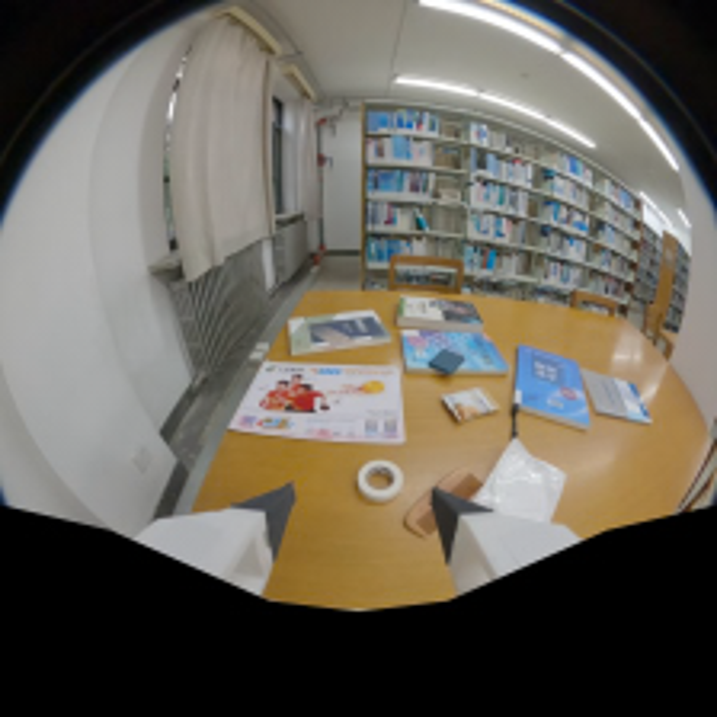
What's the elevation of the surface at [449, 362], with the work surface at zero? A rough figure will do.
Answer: It's 17 mm up.
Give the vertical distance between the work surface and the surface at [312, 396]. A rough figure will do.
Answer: It's 0 mm up.
